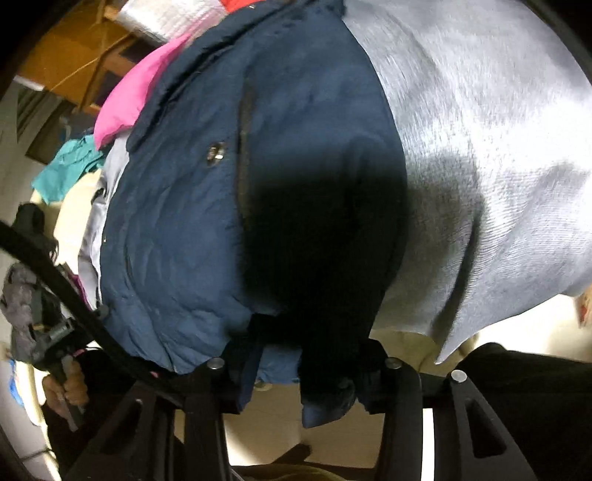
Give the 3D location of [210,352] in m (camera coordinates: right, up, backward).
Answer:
(-0.062, -0.064, -0.140)

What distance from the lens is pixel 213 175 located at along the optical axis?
4.15 inches

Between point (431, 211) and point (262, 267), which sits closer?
point (431, 211)

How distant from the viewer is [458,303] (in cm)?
8.8

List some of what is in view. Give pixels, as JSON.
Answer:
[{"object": "grey cover", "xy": [481, 166]}]

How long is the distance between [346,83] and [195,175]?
92 mm

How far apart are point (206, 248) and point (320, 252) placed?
0.062 meters

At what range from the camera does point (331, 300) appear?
0.288 feet

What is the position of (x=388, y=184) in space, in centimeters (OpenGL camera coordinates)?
(3.3, 2.9, -7.8)

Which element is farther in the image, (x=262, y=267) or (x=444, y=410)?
(x=262, y=267)

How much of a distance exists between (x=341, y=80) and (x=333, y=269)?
8.1cm

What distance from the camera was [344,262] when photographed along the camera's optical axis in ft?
0.282

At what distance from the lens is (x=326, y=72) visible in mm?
73

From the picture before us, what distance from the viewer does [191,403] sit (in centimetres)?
5.3

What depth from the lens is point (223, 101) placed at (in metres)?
0.107

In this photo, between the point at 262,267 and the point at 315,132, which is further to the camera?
the point at 262,267

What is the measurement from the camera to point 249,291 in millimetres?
108

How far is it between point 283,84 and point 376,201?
69 millimetres
